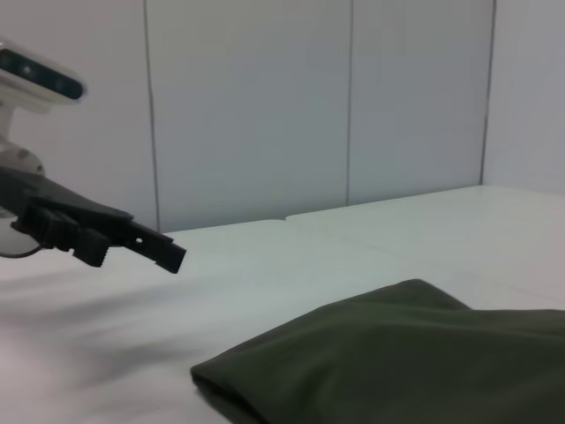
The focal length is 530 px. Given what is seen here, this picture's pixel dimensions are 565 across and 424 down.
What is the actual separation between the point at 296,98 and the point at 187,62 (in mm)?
221

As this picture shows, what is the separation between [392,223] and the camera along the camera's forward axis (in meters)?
0.933

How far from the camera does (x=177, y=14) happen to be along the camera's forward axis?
887 millimetres

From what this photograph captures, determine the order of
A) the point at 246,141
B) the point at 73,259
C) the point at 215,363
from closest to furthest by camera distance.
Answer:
1. the point at 215,363
2. the point at 73,259
3. the point at 246,141

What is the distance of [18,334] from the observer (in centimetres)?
49.3

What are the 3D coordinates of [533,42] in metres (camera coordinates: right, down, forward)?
(0.524, -0.364, 1.152)

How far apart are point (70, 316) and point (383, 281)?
343 mm

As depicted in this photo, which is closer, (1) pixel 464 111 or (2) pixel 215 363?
(2) pixel 215 363

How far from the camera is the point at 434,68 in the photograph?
1180mm

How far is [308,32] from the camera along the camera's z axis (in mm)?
1012

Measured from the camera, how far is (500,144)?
1.251m

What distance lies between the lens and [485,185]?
130.2 centimetres

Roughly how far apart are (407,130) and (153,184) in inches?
22.52

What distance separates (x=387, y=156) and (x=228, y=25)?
1.450 ft

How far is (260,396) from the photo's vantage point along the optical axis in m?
0.362

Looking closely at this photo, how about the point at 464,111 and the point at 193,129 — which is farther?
the point at 464,111

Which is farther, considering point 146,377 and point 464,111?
point 464,111

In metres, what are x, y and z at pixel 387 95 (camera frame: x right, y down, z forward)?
(0.211, -0.248, 1.130)

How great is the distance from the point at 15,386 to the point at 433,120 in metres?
1.023

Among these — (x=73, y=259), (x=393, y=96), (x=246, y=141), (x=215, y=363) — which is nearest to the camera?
(x=215, y=363)

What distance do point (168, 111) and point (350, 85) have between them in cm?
37.9

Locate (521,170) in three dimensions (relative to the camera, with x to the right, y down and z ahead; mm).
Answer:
(527, -98, 1218)

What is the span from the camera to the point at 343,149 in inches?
43.35
